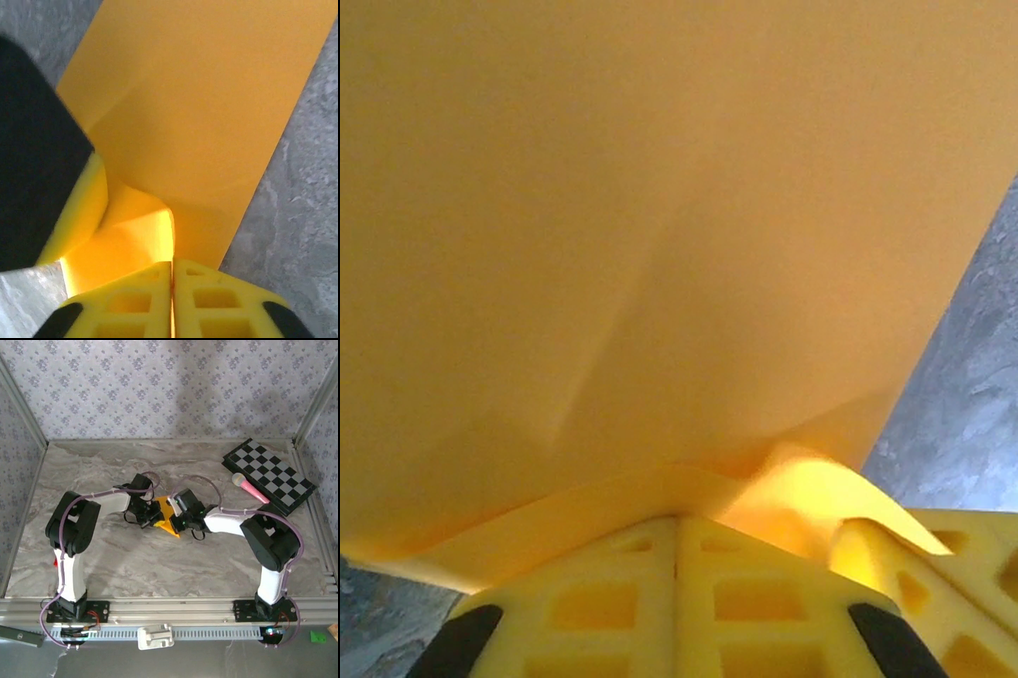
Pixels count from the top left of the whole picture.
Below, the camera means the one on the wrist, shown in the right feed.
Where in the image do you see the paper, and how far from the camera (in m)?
(628, 255), 0.058 m

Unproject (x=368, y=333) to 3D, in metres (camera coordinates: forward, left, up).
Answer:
(0.047, 0.027, 0.001)

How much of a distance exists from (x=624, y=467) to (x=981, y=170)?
0.073m

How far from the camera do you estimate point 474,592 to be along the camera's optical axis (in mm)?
70

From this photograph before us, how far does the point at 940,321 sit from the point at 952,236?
0.072ft

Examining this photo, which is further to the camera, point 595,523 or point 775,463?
point 775,463

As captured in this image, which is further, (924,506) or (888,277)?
(924,506)

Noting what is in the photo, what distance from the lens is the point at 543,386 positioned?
6.1 centimetres

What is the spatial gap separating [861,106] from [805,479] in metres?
0.066

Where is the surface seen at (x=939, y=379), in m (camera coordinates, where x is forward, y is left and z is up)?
(0.127, -0.059, -0.009)

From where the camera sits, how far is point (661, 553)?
0.075 metres

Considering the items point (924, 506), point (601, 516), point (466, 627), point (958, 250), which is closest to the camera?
point (466, 627)

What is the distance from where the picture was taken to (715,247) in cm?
6.5

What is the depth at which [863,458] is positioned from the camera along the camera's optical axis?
12.1 centimetres

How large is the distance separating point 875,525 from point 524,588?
0.179 ft

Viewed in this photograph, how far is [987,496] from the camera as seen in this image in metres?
0.225

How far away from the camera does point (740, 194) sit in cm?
6.3

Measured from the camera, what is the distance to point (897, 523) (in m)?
0.087
